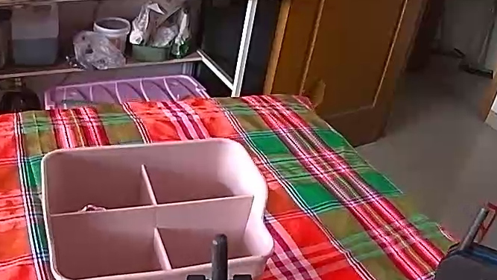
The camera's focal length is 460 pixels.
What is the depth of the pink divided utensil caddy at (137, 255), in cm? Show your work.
Real size ≈ 15.1 cm
Opposite edges: (52, 266), (271, 238)
Size in the image = √((271 - 52)² + (266 - 238)²) = 221 px
Depth = focal length · real size / size in the image = 460 · 15.1 / 221 = 31.4 cm
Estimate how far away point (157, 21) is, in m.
1.525
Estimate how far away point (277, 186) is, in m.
0.550
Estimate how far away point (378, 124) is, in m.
2.100
